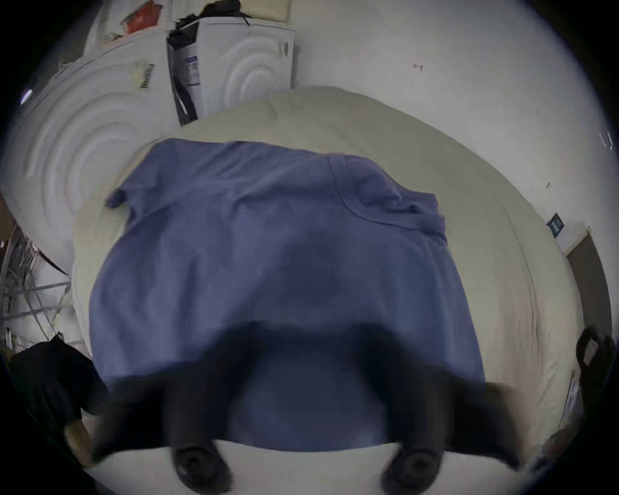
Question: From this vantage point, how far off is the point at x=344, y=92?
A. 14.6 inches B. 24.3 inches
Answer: B.

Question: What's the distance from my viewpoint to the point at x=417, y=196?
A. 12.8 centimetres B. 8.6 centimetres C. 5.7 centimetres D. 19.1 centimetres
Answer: D.

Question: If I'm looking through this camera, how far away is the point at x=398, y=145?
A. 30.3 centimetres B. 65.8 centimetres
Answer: A.

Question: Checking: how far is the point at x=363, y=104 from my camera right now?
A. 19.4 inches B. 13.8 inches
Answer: A.

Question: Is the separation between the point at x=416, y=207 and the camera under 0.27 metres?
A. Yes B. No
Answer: A.

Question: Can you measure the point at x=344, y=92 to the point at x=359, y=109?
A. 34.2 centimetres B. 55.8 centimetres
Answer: A.

